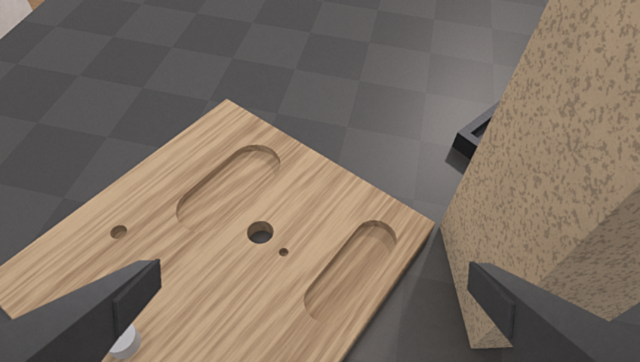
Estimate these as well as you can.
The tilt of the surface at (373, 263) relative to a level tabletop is 0°.
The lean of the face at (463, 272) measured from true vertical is 0°.
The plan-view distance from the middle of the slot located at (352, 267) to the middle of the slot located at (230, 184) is 3 inches.
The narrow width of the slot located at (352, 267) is 1 inch.
